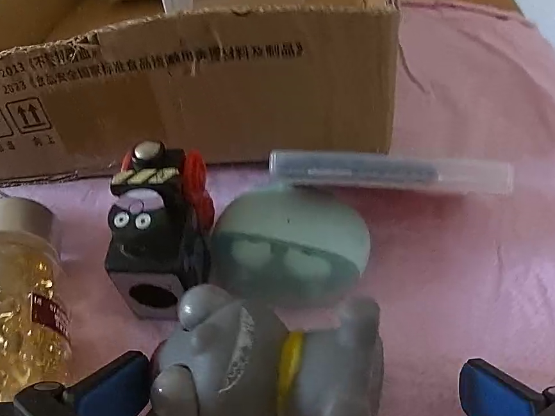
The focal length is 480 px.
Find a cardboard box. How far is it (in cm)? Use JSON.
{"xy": [221, 79], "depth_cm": 17.6}
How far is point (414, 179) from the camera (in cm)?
16.2
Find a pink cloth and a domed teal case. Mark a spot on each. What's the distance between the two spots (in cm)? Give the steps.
Pink cloth: at (516, 271), depth ≈ 18.1 cm
Domed teal case: at (292, 250), depth ≈ 16.5 cm
Gap in the image plane ≈ 9.0 cm
Depth gap = 18.1 - 16.5 = 1.6 cm
Total distance = √(gap in the image plane² + depth gap²) = √(9.0² + 1.6²) = 9.1 cm
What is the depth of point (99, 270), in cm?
18.5
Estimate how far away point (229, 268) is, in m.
0.167
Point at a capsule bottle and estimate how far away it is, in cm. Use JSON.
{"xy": [13, 302], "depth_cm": 13.4}
